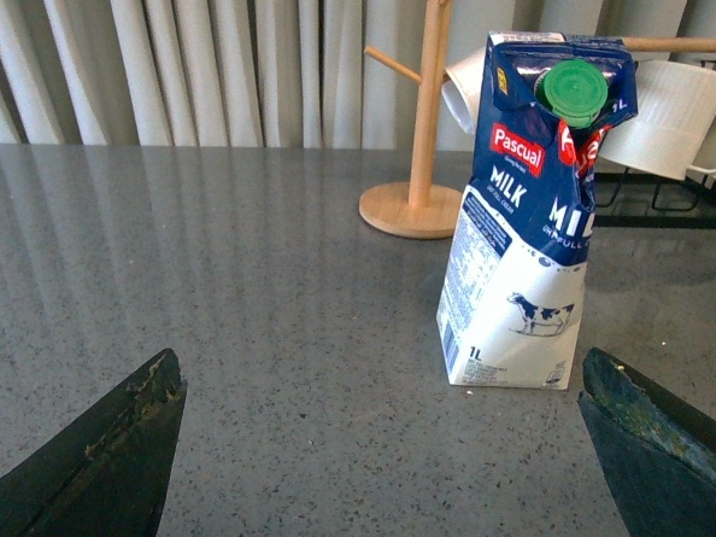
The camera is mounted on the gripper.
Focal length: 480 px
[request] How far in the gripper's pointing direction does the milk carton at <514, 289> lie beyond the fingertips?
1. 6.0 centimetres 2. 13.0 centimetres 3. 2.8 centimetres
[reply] 2
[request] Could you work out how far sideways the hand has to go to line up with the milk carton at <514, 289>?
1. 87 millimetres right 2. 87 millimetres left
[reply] 1
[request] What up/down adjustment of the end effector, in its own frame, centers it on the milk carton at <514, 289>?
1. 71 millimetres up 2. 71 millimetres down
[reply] 2
